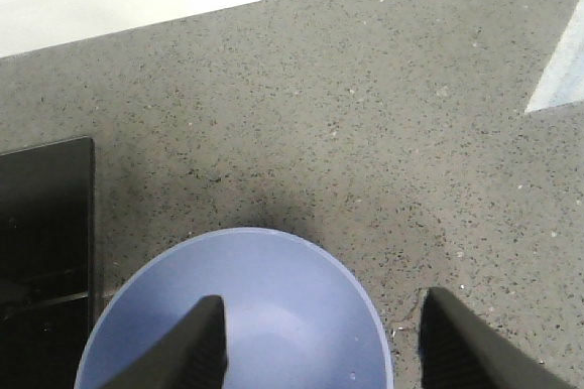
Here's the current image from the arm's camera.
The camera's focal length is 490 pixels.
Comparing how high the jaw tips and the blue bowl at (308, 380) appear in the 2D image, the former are higher.
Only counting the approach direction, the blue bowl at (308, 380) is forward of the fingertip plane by 5.4 inches.
